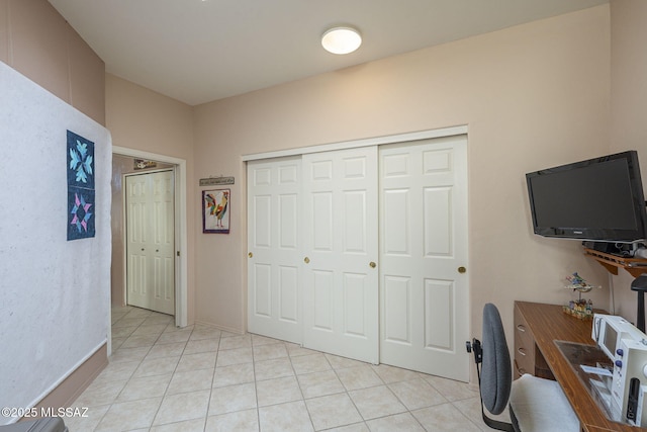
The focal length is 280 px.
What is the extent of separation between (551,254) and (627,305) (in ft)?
1.52

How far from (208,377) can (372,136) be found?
2.55 meters

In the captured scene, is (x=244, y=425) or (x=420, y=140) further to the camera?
(x=420, y=140)

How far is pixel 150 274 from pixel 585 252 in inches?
193

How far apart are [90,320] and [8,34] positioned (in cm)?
196

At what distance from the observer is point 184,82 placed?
3.01 meters

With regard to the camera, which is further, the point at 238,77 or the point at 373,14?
the point at 238,77

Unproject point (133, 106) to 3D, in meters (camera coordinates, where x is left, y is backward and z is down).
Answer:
(2.02, -3.01, -1.16)

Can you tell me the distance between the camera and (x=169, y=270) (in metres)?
3.98

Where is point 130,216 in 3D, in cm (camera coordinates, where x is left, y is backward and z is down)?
(298, -439, 0)

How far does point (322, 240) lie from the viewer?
2891 mm

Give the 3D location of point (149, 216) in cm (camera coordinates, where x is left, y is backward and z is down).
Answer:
(257, -418, 0)

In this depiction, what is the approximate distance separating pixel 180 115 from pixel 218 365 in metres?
2.89

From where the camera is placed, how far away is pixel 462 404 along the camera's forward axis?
2041 millimetres

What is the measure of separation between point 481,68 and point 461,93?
0.22m

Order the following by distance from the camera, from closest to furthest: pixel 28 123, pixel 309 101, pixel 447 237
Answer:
pixel 28 123
pixel 447 237
pixel 309 101

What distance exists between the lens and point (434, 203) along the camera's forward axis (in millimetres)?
2416

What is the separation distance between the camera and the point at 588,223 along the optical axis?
1.55 metres

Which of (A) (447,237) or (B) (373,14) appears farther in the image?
(A) (447,237)

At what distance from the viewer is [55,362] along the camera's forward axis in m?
1.84

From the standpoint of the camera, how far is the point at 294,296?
3.11m

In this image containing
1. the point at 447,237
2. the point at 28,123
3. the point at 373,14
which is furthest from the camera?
the point at 447,237

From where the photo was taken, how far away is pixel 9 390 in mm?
1453
